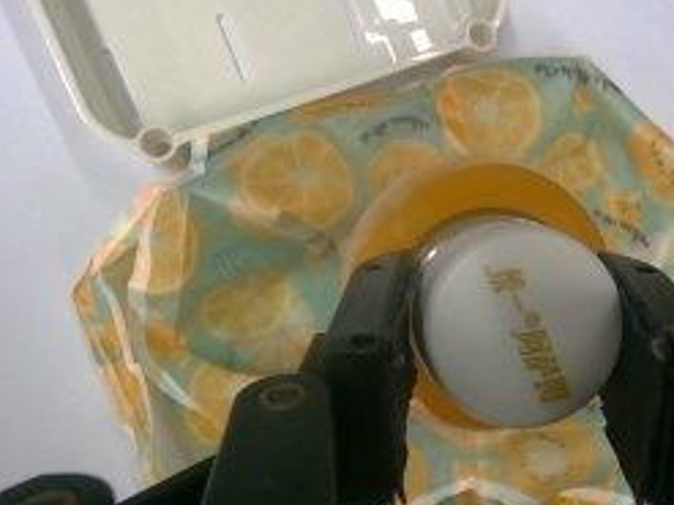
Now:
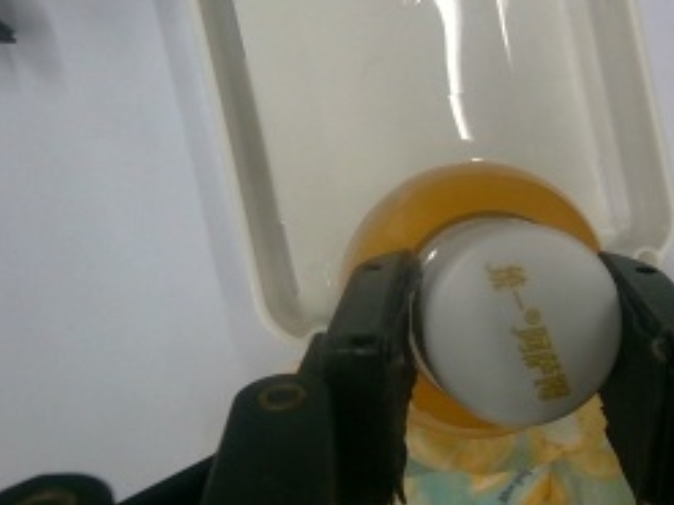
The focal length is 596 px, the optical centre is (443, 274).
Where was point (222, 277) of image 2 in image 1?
[55, 109]
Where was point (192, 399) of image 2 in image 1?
[47, 237]
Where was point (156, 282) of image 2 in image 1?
out of view
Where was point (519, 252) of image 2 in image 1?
moved
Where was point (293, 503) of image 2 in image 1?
on the gripper
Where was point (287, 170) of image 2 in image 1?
out of view
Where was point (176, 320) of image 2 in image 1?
[14, 158]
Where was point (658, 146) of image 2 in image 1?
out of view
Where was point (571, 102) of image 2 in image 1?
out of view
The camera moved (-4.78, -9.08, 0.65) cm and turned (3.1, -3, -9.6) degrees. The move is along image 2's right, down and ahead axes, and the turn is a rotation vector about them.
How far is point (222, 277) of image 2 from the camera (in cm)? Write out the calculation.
In image 1: (55, 109)
Lens distortion: small
With the camera's turn undone = (55, 109) rotated by (-3.1, 3, 9.6) degrees = (132, 91)
Shift in y = 91 − 277 = -186 px
Pixels from centre = 91 − 274 = -183 px
Depth = (focal length × move down − pixels from centre × move ahead) ÷ shift = (596 × (-9.08) − (-183) × 0.65) ÷ (-186) = (-5411.68 − (-118.95)) ÷ (-186) = -5292.73 ÷ (-186) = 28.5 cm
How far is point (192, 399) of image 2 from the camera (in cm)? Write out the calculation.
In image 1: (47, 237)
Lens distortion: small
With the camera's turn undone = (47, 237) rotated by (-3.1, 3, 9.6) degrees = (101, 209)
Shift in y = 209 − 399 = -190 px
Pixels from centre = 209 − 274 = -65 px
Depth = (focal length × move down − pixels from centre × move ahead) ÷ shift = (596 × (-9.08) − (-65) × 0.65) ÷ (-190) = (-5411.68 − (-42.25)) ÷ (-190) = -5369.43 ÷ (-190) = 28.3 cm
